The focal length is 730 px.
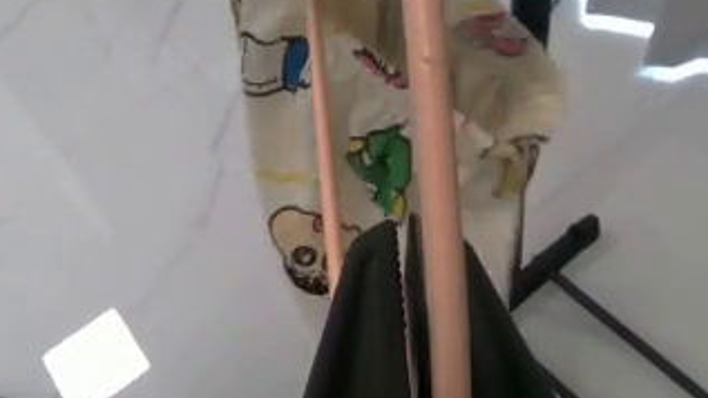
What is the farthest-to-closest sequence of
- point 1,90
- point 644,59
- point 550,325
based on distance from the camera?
1. point 1,90
2. point 644,59
3. point 550,325

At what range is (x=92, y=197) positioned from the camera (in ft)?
4.831

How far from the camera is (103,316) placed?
4.257 ft

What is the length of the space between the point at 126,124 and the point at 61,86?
8.76 inches

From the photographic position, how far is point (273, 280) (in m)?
1.299

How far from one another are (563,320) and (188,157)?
816 millimetres

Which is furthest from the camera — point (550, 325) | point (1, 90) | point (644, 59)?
point (1, 90)

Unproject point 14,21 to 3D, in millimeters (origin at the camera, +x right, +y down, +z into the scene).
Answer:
(-864, -448, 1851)

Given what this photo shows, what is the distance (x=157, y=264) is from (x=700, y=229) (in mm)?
976

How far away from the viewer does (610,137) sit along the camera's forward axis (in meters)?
1.386

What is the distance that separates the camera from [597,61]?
4.897ft

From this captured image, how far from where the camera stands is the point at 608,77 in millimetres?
1467

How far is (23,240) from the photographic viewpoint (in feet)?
4.692

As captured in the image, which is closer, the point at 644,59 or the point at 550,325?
the point at 550,325

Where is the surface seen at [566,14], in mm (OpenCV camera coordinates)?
(445, -387, 1571)

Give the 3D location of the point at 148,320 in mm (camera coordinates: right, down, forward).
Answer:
(-373, 220, 1283)

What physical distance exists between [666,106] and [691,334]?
0.473 metres

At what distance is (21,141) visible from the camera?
1.590 m

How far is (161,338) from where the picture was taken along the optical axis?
125.7cm

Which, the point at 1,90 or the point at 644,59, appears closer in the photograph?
the point at 644,59

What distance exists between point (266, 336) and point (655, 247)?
68.7 cm

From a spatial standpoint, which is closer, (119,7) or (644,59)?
(644,59)

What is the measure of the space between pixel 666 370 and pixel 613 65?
647mm
